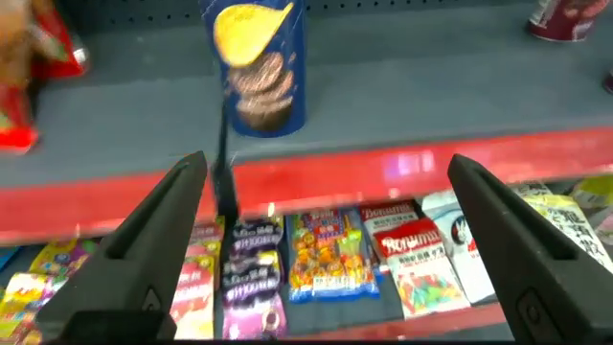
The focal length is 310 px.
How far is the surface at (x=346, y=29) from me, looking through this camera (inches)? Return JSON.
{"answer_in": 16}
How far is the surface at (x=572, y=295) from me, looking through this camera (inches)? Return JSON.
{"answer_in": 3}
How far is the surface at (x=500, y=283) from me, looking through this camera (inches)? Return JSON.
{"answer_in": 4}
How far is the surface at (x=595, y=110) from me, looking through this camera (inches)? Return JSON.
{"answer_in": 11}
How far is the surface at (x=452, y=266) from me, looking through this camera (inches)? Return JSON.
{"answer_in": 24}
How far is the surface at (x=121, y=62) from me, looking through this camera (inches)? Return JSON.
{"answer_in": 14}
